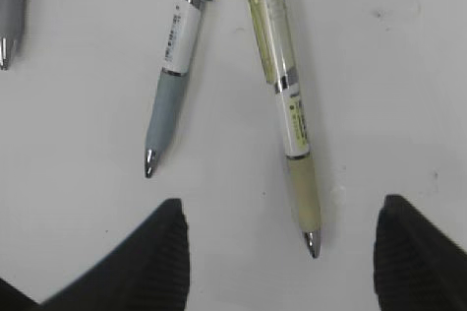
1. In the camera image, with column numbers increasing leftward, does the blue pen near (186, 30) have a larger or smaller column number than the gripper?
larger
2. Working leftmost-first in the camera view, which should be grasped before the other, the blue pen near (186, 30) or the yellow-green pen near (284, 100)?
the blue pen
